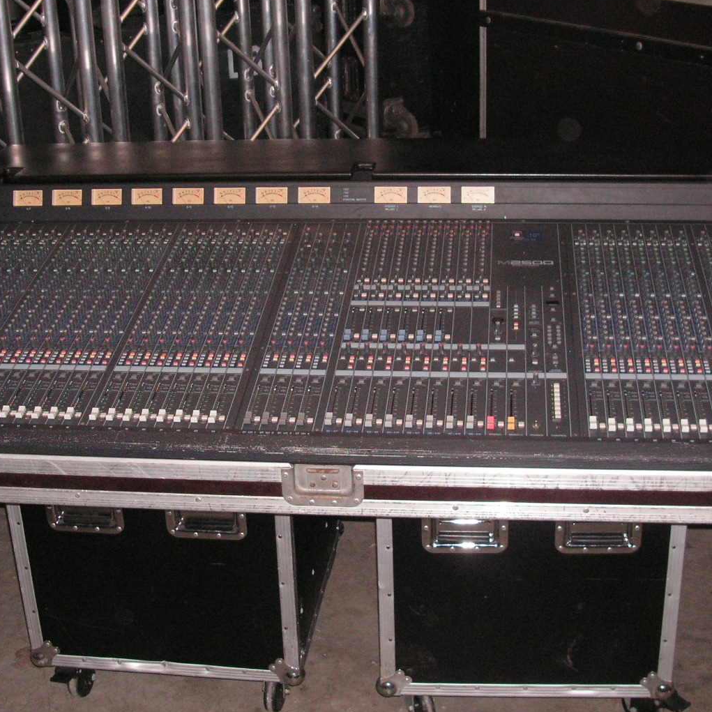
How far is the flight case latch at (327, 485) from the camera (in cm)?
175.5
